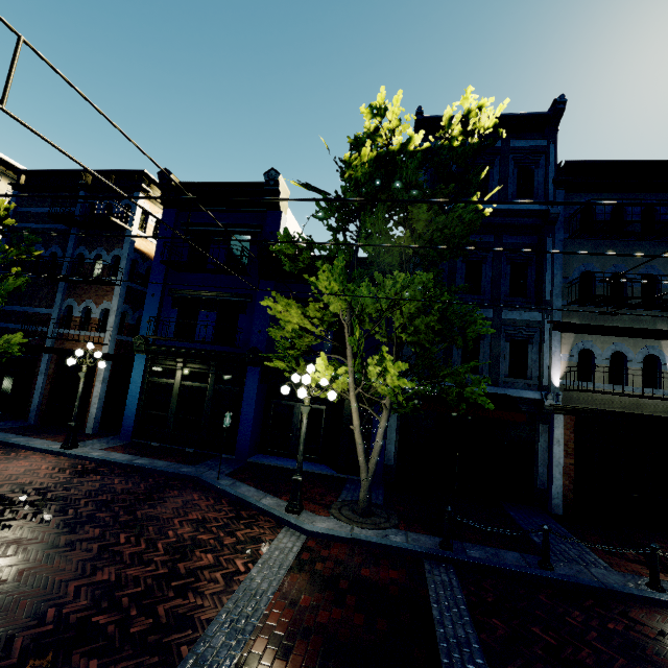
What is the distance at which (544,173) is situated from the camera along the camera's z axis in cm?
1266

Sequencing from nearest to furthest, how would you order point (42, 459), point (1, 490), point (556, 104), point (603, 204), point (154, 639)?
point (603, 204) < point (154, 639) < point (1, 490) < point (42, 459) < point (556, 104)

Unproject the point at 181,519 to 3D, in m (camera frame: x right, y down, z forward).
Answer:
(-3.48, 4.22, 7.61)

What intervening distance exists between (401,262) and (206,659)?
438 inches

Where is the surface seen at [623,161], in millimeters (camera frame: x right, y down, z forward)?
(10271, -6125, 11844)

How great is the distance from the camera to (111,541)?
640cm

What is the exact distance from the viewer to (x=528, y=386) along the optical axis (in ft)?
38.2

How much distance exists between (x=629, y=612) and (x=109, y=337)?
18.1 m

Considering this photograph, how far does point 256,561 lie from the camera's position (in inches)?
248

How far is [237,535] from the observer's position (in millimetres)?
7148

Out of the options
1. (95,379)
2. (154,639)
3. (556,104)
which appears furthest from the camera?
(95,379)

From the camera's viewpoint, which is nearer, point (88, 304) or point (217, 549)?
point (217, 549)

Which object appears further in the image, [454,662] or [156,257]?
[156,257]

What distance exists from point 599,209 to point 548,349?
5573 mm

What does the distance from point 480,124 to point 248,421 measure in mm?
11975

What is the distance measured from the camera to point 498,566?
6809mm

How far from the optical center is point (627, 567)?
7492 millimetres

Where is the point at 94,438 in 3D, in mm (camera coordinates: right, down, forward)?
(-9531, 4174, 13289)

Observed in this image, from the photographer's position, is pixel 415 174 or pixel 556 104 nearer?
pixel 415 174

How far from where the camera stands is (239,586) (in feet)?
18.0

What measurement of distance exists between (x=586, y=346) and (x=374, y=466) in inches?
342

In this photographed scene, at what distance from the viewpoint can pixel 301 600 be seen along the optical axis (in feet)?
17.4

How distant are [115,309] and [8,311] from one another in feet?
19.5
